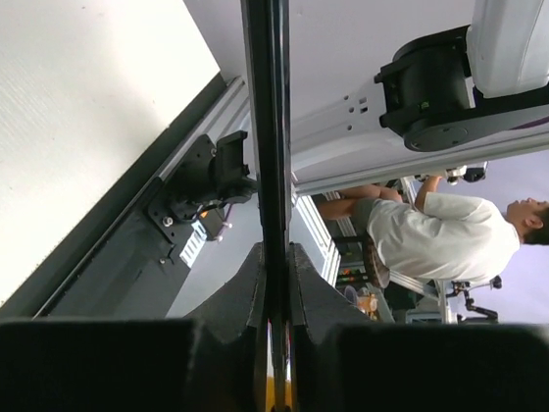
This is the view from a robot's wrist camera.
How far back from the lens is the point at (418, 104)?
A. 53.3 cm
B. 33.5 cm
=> B.
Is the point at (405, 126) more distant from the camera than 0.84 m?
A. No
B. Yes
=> A.
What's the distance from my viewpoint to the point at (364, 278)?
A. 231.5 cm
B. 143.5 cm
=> A.
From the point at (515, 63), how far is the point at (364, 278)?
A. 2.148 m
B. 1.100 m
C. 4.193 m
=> A.
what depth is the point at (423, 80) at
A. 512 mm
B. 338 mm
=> B.
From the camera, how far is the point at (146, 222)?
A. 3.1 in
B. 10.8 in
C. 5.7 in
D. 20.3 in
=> D.
